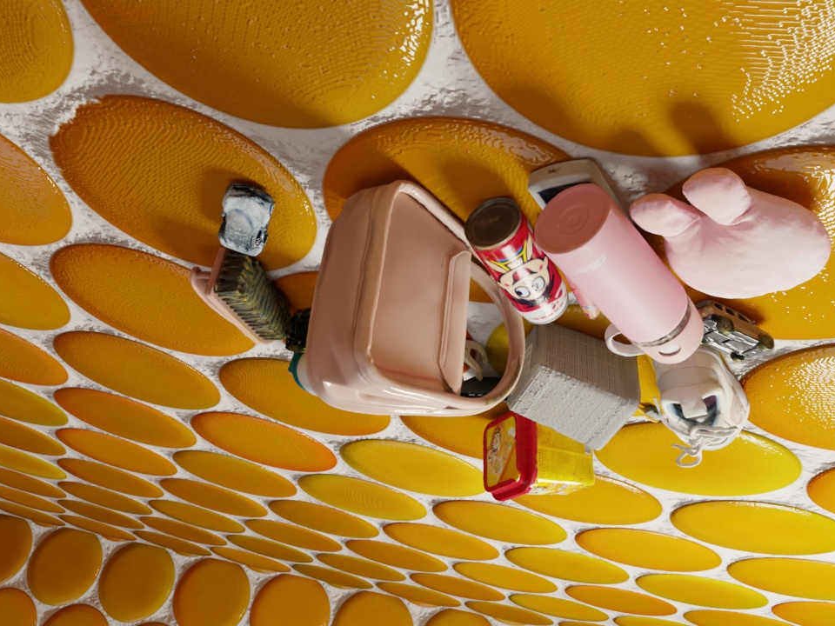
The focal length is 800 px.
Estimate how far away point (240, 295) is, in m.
0.879
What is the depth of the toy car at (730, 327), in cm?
76.3
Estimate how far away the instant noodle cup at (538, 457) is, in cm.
107.9
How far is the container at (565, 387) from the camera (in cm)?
85.5
